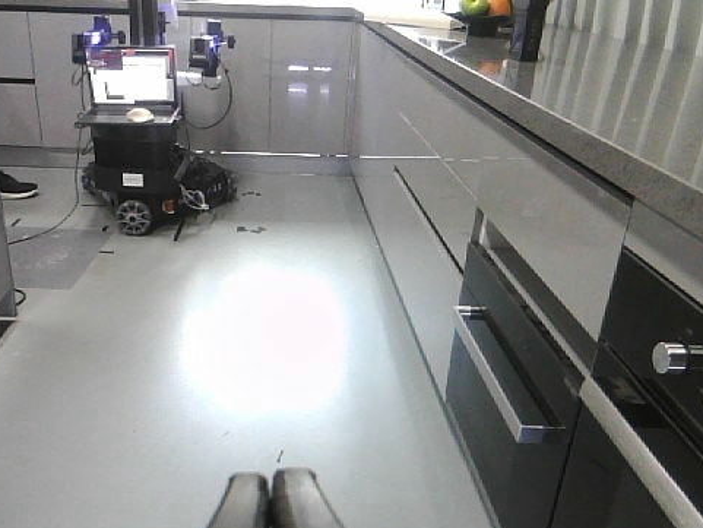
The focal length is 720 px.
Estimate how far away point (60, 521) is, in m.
1.442
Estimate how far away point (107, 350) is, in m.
2.082
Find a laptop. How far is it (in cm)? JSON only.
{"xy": [130, 76], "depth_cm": 288.5}
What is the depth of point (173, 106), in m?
2.920
